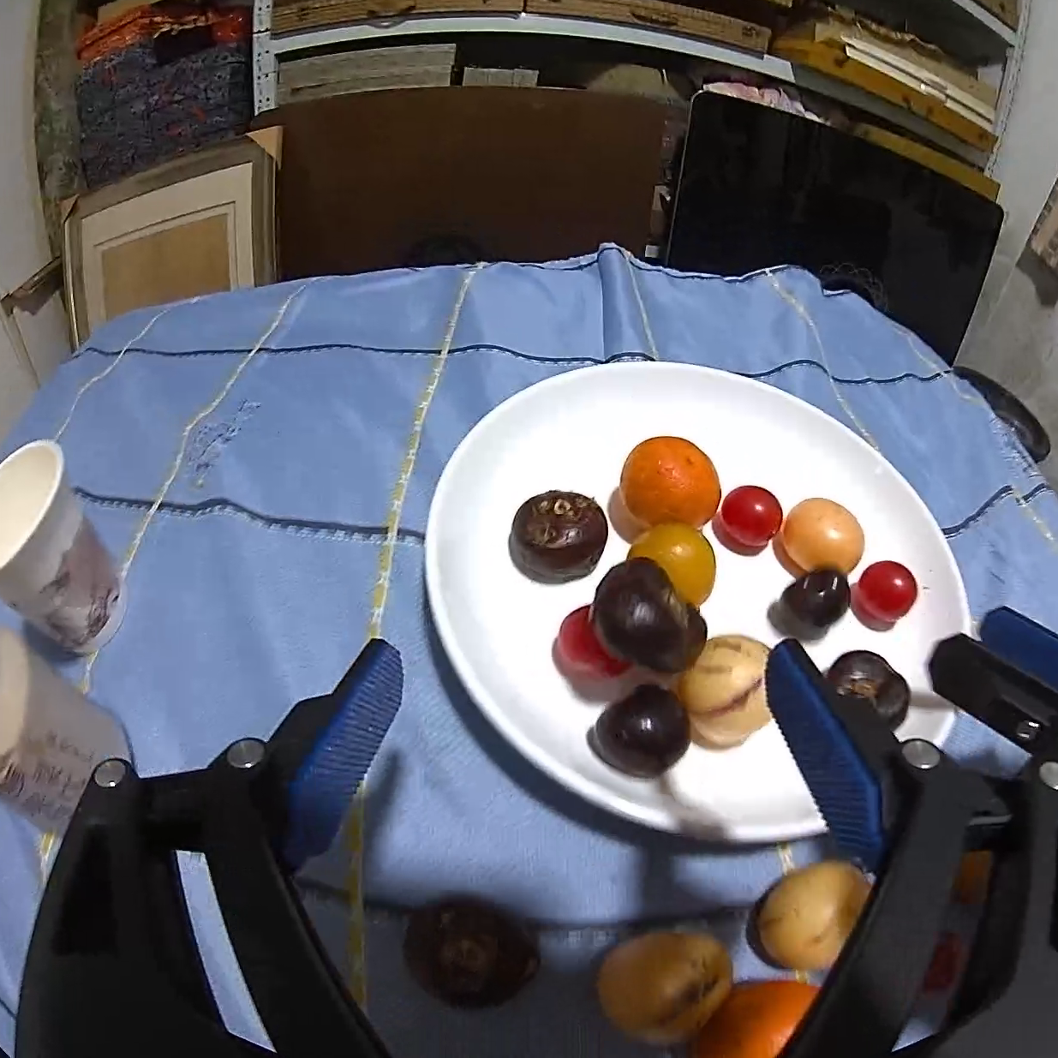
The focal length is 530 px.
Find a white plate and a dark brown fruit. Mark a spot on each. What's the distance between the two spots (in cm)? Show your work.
White plate: at (564, 433), depth ≈ 27.2 cm
Dark brown fruit: at (558, 534), depth ≈ 21.6 cm
Difference across the image ≈ 4.9 cm
Depth difference = 27.2 - 21.6 = 5.6 cm
Total distance = √(difference across the image² + depth difference²) = √(4.9² + 5.6²) = 7.4 cm
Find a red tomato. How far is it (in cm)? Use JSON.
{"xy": [882, 595], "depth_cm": 21.6}
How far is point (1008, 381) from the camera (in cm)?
117.3
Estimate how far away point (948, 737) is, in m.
0.19
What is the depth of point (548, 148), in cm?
91.8
